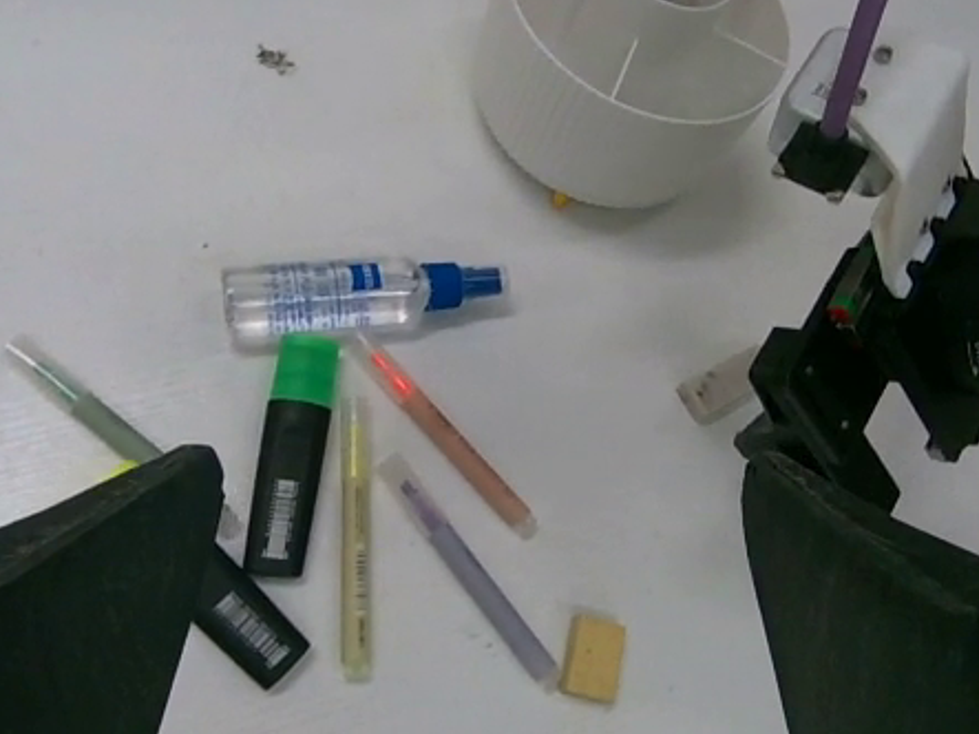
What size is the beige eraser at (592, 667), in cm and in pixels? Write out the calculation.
Real span: about 3.3 cm
Endpoints: (587, 697), (601, 616)
Span in pixels = sqrt((601 - 587)^2 + (697 - 616)^2) = 82 px
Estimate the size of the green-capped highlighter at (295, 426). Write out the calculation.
Real span: about 10.4 cm
Endpoints: (273, 575), (310, 335)
Span in pixels = sqrt((310 - 273)^2 + (575 - 335)^2) = 243 px
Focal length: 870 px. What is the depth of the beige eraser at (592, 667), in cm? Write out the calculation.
Distance = focal length * real span / span in pixels = 870 * 3.3 / 82 = 35.0 cm
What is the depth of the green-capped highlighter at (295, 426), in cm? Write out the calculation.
Distance = focal length * real span / span in pixels = 870 * 10.4 / 243 = 37.2 cm
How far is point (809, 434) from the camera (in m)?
0.295
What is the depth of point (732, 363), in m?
0.447
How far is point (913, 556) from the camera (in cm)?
9.5
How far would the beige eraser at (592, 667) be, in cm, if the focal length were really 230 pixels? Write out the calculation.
Distance = focal length * real span / span in pixels = 230 * 3.3 / 82 = 9.3 cm
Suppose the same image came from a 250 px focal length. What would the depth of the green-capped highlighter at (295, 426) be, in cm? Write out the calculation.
Distance = focal length * real span / span in pixels = 250 * 10.4 / 243 = 10.7 cm
